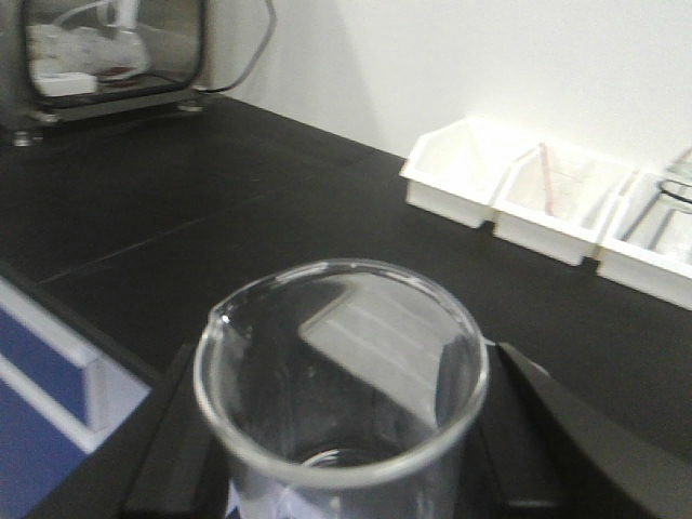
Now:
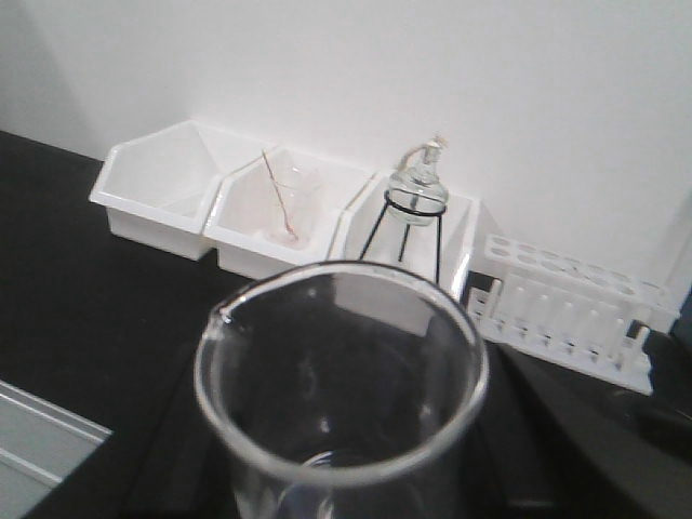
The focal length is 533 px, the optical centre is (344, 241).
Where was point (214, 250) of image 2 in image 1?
[488, 222]
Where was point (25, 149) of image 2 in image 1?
[325, 137]
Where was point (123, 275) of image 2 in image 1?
[429, 232]
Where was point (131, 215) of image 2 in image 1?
[433, 189]
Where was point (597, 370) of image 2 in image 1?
out of view
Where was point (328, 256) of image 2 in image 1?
[603, 232]
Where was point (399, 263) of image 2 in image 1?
[654, 250]
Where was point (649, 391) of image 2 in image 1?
out of view
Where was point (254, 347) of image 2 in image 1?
on the gripper
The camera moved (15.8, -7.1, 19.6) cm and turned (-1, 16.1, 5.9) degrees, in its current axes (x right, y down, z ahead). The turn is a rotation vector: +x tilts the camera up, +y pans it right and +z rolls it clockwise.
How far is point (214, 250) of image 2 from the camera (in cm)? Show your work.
In image 1: (488, 222)
Lens distortion: small
Corrected for the turn = (488, 222) rotated by (1, -16.1, -5.9) degrees = (332, 207)
Disparity in x = 332 - 214 = 118 px
Pixels from centre = 332 - 344 = -12 px
Depth = (focal length × move right - pixels from centre × move ahead) / disparity = (533 × 15.8 - (-12) × 19.6) / 118 = (8421.4 - (-235.2)) / 118 = 8656.6 / 118 = 73.4 cm
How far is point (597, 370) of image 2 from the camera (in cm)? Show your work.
In image 1: out of view, so can't triangulate
Estimated depth ≈ 63.6 cm
